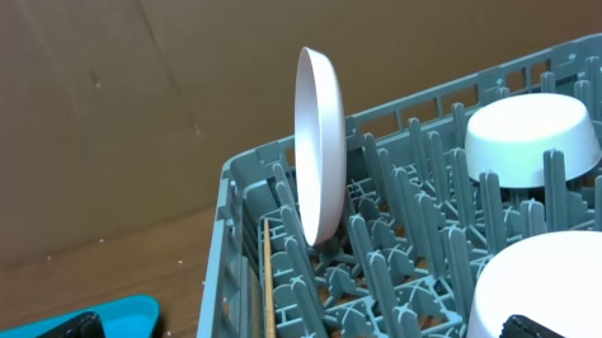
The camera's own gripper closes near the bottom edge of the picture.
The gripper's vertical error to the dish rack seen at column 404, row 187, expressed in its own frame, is 8.2 centimeters down.
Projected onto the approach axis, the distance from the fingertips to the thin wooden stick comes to 25.3 centimeters.
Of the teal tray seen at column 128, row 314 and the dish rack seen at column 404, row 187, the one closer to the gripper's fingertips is the dish rack.
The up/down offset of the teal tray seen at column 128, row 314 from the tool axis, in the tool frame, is 24.0 centimeters down.
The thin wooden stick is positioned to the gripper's left.
